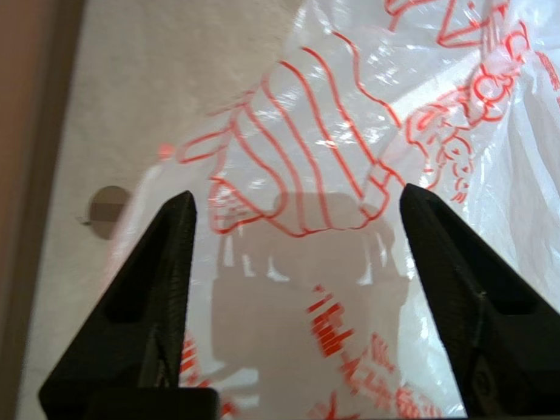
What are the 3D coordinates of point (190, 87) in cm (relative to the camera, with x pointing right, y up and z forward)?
(-9.1, 12.3, 39.5)

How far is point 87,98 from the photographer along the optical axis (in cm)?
41.5

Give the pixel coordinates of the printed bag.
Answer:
[335, 146]

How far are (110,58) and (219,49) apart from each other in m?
0.12

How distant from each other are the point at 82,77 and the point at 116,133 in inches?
3.07

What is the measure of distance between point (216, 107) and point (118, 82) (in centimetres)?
11.5

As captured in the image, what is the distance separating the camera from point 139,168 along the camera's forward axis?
0.40 meters

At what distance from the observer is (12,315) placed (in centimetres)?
40.6

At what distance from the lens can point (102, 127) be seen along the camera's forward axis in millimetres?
408

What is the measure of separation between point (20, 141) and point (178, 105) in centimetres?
18.0

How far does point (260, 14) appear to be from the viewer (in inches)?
15.30

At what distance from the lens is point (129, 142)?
1.316 feet

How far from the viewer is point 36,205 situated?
16.32 inches

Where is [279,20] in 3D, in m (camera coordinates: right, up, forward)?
(-0.001, 0.183, 0.385)

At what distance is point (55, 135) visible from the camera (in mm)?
419
